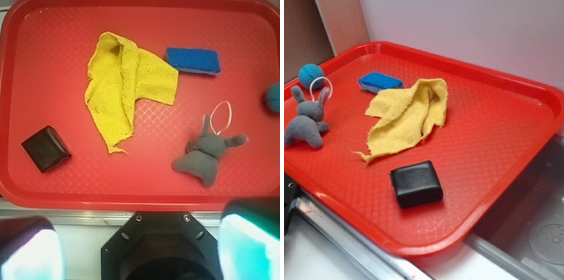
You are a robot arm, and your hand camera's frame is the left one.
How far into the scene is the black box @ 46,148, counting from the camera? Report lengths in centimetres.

26.6 centimetres

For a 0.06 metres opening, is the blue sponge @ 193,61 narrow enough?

yes

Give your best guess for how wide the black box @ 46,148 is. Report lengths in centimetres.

4.2 centimetres

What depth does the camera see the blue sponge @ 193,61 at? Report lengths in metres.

0.276 metres

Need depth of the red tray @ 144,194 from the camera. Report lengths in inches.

11.3 inches

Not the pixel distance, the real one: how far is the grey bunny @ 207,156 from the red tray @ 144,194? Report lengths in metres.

0.094 metres

